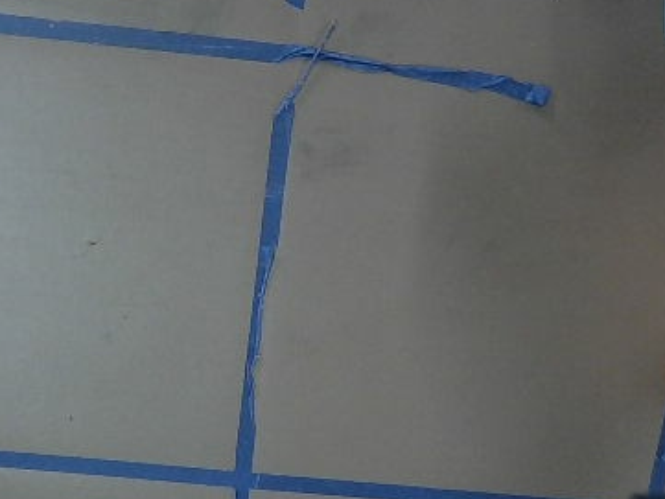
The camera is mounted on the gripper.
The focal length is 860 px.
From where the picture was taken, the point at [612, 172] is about 45.8 centimeters away.
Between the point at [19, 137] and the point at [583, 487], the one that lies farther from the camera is the point at [583, 487].
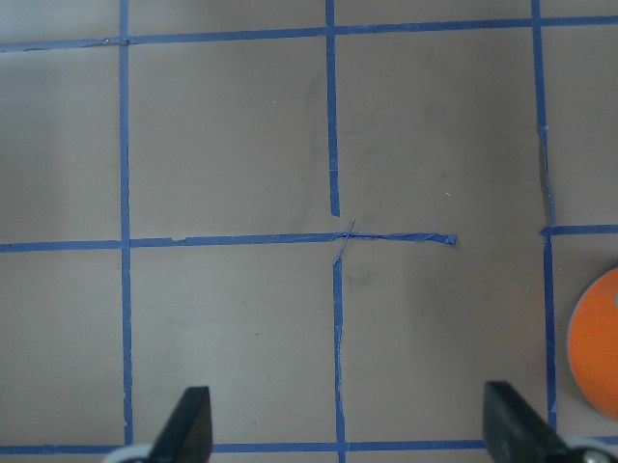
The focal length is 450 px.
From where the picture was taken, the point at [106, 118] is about 52.5 centimeters away.
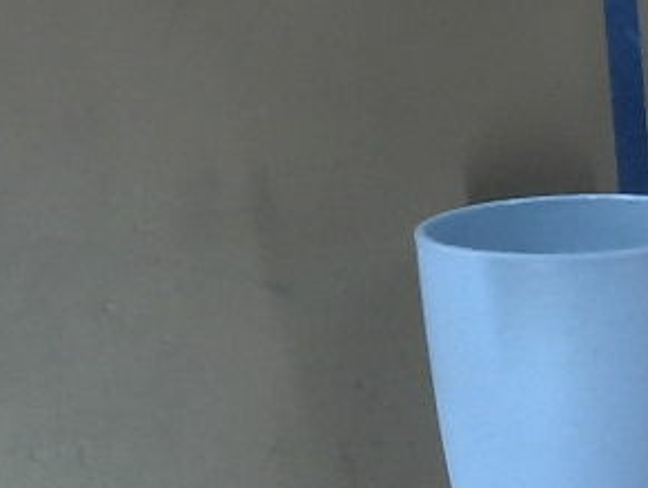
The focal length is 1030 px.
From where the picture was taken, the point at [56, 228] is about 30.3 centimeters away.
